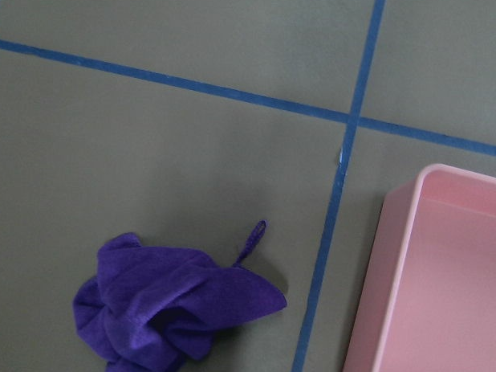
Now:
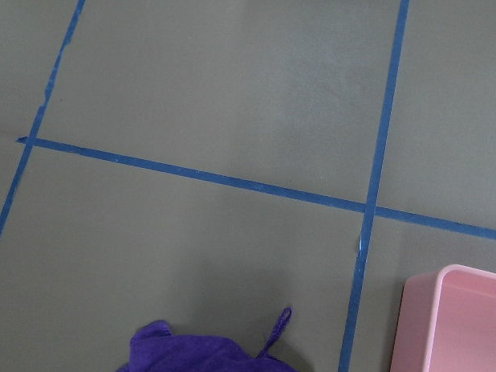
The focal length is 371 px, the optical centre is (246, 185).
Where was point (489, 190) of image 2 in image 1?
[481, 101]
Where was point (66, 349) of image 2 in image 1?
[32, 262]
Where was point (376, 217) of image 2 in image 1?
[358, 128]
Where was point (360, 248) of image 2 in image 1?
[341, 161]
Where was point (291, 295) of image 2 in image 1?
[266, 208]
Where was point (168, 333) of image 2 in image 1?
[138, 245]
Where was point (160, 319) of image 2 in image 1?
[130, 231]
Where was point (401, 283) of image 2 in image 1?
[381, 197]
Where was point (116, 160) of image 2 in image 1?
[78, 63]
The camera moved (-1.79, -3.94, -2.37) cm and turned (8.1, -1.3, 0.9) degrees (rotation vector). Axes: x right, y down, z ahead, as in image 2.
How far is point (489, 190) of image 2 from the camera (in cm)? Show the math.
Match in image 1: (481, 101)
Lens distortion: small
Without the rotation = (481, 101) rotated by (-8.1, 1.3, -0.9) degrees = (487, 150)
Disparity in y = 150 − 190 = -40 px
Pixels from centre = 150 − 185 = -35 px
Depth = (focal length × move down − pixels from centre × move ahead) / disparity = (371 × (-3.94) − (-35) × (-2.37)) / (-40) = (-1461.74 − 82.95) / (-40) = -1544.69 / (-40) = 38.6 cm
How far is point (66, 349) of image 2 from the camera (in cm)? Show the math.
Match in image 1: (32, 262)
Lens distortion: small
Without the rotation = (32, 262) rotated by (-8.1, 1.3, -0.9) degrees = (36, 321)
Disparity in x = 36 − 66 = -30 px
Pixels from centre = 36 − 246 = -210 px
Depth = (focal length × move right − pixels from centre × move ahead) / disparity = (371 × (-1.79) − (-210) × (-2.37)) / (-30) = (-664.09 − 497.7) / (-30) = -1161.79 / (-30) = 38.7 cm
